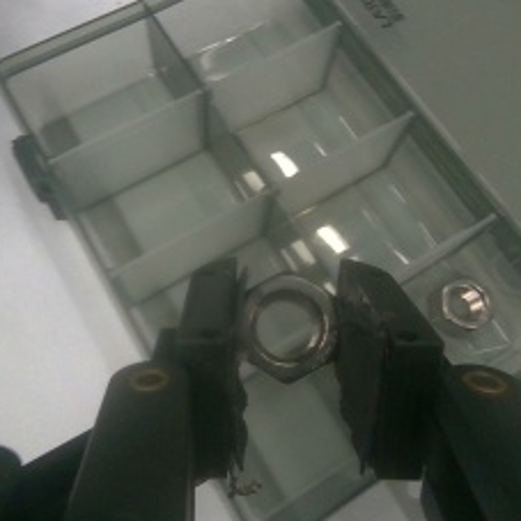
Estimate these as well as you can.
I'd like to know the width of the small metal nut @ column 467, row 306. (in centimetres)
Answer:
The small metal nut @ column 467, row 306: about 2 centimetres.
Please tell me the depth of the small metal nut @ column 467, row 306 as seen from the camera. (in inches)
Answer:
Its depth is about 8 inches.
